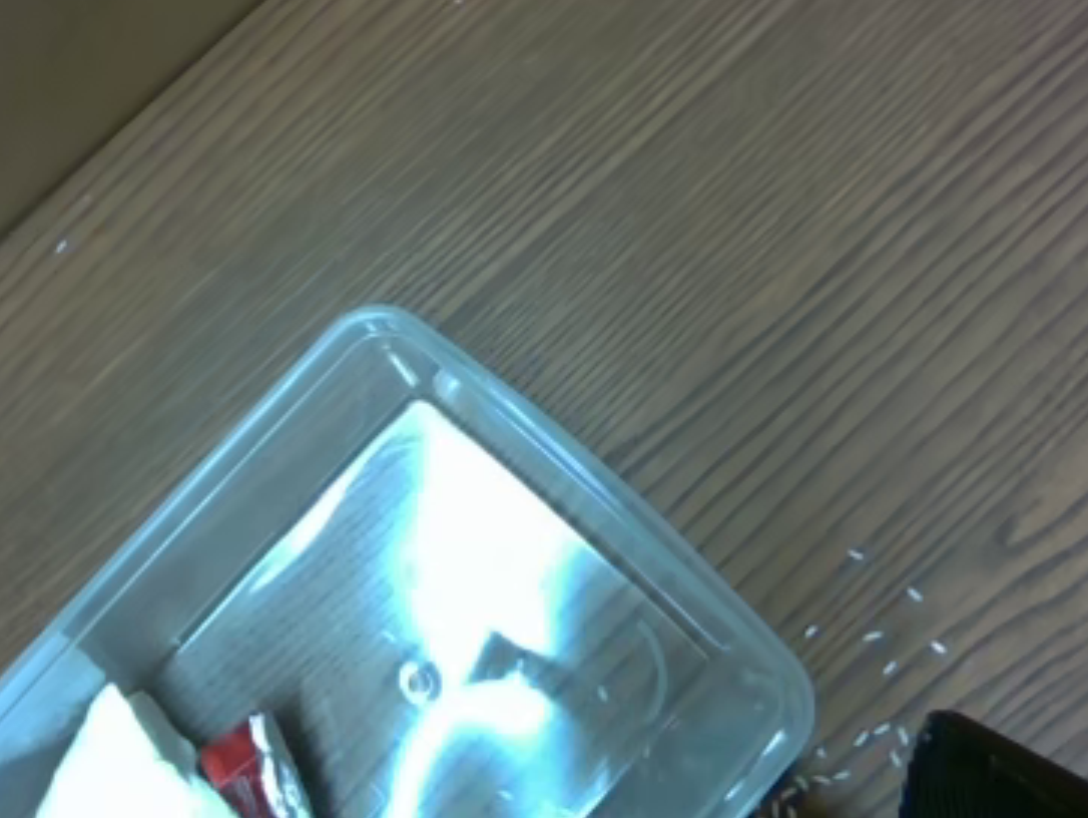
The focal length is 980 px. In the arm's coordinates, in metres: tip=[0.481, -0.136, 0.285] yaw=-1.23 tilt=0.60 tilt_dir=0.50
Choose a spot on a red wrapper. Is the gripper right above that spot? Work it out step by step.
Red wrapper: pixel (244, 759)
Spot straight below the gripper: (519, 619)
Error right in the picture: about -0.101 m
Error up in the picture: about -0.050 m
Picture right, in the arm's axes = (cos(yaw), sin(yaw)) = (cos(-1.23), sin(-1.23)) = (0.334, -0.942)
Picture up, in the arm's axes = (-sin(yaw), cos(yaw)) = (0.942, 0.334)
Move = error right * picture right + error up * picture up = -0.101 * (0.334, -0.942) + (-0.050) * (0.942, 0.334) = (-0.081, 0.078) m
Goal = tip + move = (0.481, -0.136) + (-0.081, 0.078) = (0.400, -0.058) m
Distance to move = sqrt((-0.081)^2 + 0.078^2) = 0.112 m
Lined up (within 0.02 m)? 0.112 >= 0.02, so no
